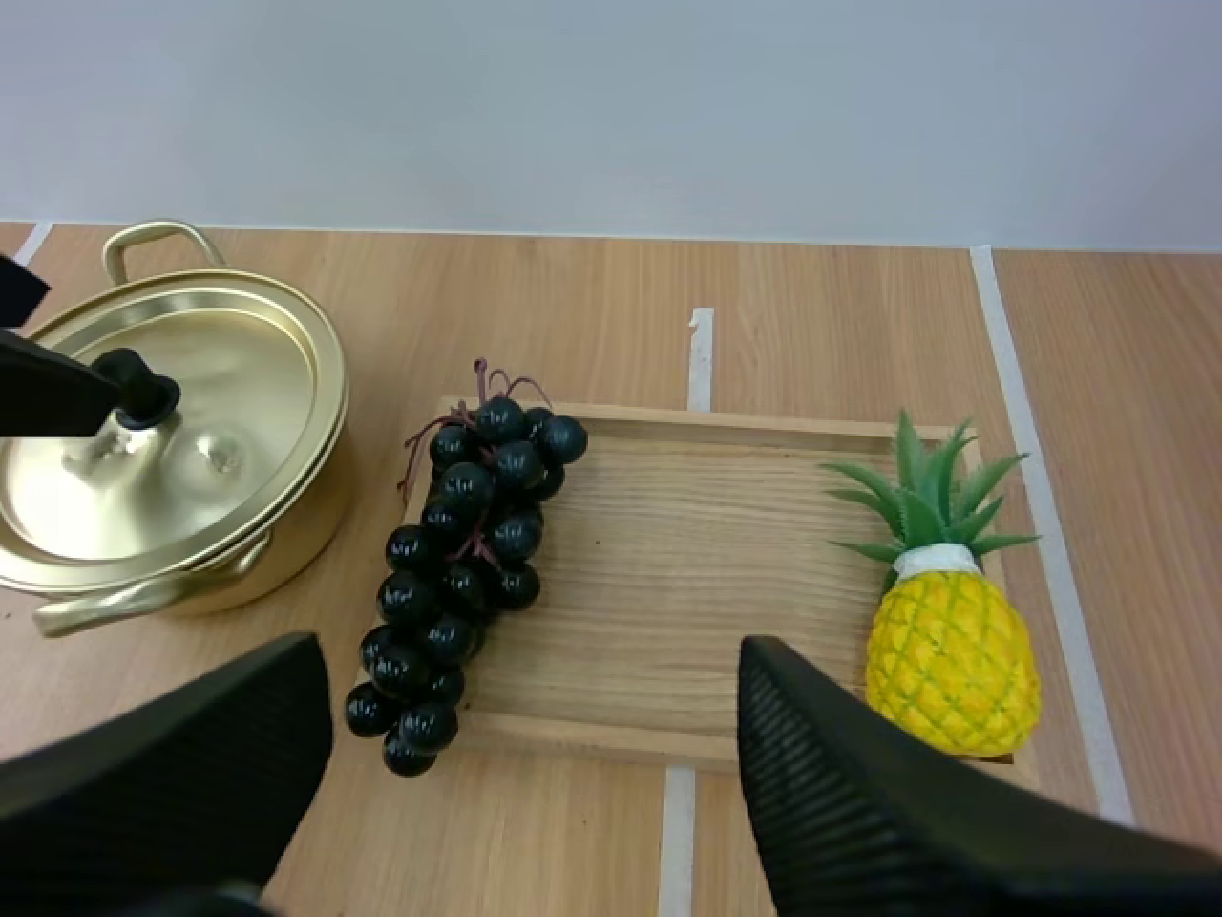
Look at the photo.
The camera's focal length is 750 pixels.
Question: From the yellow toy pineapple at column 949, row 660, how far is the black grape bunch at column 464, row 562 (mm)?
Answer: Around 181 mm.

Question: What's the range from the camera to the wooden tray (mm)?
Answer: Around 343 mm.

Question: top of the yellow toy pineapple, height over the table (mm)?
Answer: Around 71 mm.

